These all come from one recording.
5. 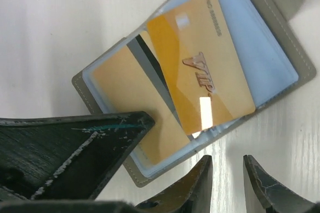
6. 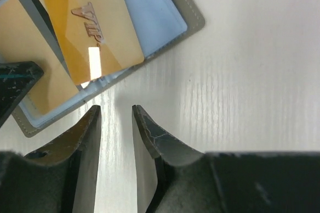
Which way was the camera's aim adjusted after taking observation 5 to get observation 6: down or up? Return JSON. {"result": "down"}
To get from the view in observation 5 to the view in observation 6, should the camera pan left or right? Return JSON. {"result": "right"}
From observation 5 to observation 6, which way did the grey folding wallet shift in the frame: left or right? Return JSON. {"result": "left"}
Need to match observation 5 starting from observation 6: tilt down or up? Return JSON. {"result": "up"}
